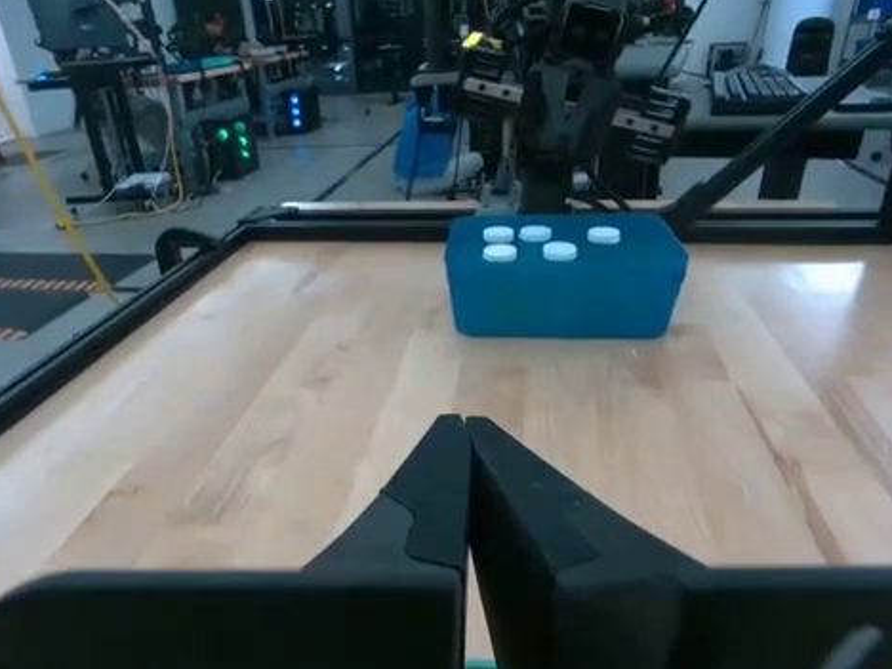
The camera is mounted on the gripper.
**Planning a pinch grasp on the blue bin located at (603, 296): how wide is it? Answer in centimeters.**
17.3

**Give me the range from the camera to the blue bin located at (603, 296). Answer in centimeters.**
46.7

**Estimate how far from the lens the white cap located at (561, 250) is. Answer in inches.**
19.2

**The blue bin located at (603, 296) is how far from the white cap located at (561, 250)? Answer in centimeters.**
5.1

